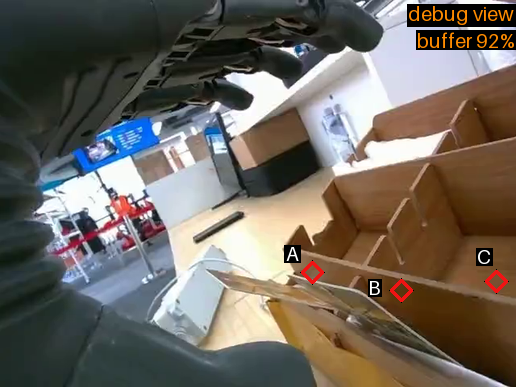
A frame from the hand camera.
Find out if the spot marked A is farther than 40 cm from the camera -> Nope
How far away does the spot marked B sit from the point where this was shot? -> 14.6 cm
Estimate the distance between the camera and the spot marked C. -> 15.6 cm
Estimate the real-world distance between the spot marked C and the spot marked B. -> 5.4 cm
